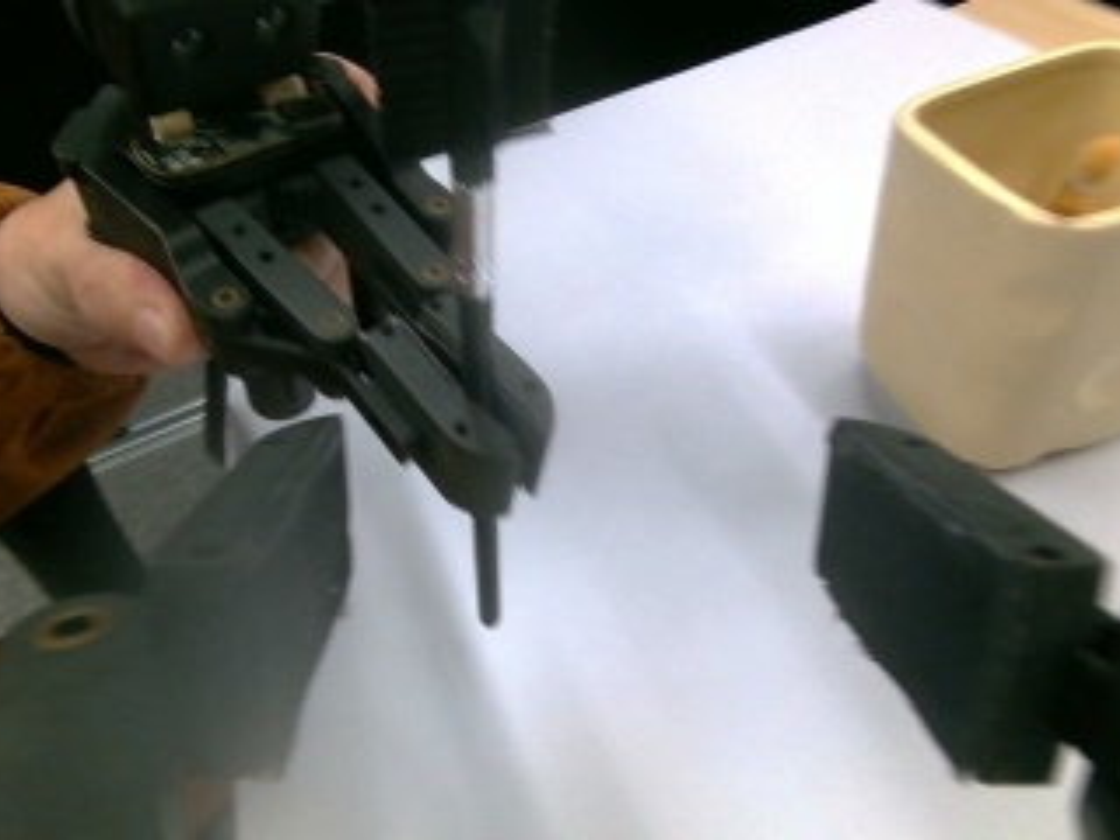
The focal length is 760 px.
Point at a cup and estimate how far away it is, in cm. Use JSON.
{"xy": [1065, 225], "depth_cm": 19.0}
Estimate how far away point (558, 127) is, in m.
0.50
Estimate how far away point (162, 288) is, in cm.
16.5
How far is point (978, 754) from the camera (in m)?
0.07
